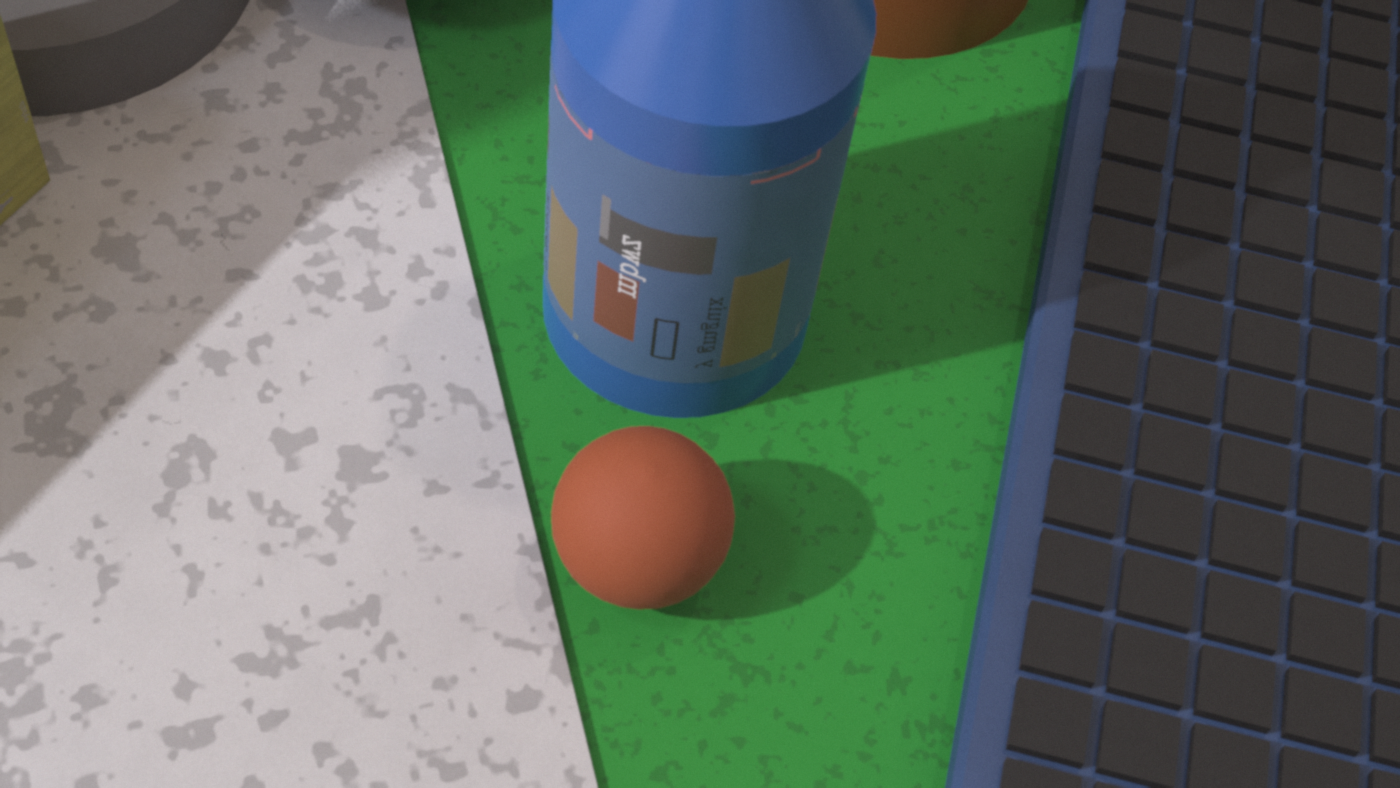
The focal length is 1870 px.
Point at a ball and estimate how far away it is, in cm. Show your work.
Location: (642, 517)
Edges: (630, 607), (655, 427)
Size in the image = √((655 − 630)² + (607 − 427)²) = 182 px
Actual size ≈ 3.9 cm
Depth = focal length × actual size / size in the image = 1870 × 3.9 / 182 = 40.1 cm
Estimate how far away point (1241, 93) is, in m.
0.50
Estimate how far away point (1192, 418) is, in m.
0.44
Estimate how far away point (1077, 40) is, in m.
0.53
